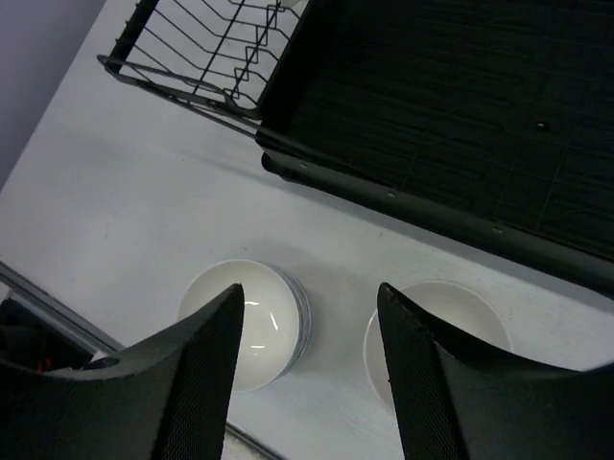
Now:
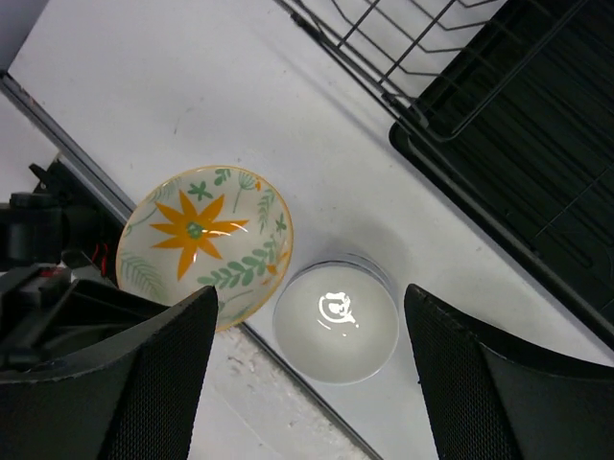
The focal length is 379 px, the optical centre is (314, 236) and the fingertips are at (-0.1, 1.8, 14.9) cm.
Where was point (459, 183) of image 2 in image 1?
[307, 158]
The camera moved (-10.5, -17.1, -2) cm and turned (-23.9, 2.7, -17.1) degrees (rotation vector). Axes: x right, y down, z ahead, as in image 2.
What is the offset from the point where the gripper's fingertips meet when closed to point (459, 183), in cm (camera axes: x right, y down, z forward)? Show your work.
In image 1: (307, 158)
Lens distortion: small
Without the rotation = (307, 158) rotated by (23.9, -2.7, 17.1) degrees = (341, -33)
Parallax in y = -33 - 183 = -216 px
Pixels from centre = -33 - 236 = -269 px
Depth = (focal length × move down - pixels from centre × move ahead) / parallax = (379 × (-17.1) - (-269) × (-2)) / (-216) = (-6480.9 - 538) / (-216) = -7018.9 / (-216) = 32.5 cm
Right of the camera = (x - centre x) × depth / focal length = (459 - 314) × 32.5 / 379 = 12.4 cm
Down from the camera = (y - centre y) × depth / focal length = (183 - 236) × 32.5 / 379 = -4.5 cm
Offset = (right, down, depth) - fingertips = (12.4, -4.5, 32.5) - (-0.1, 1.8, 14.9) = (12.5, -6.3, 17.6) cm
Would the fingertips close on that exact spot? no
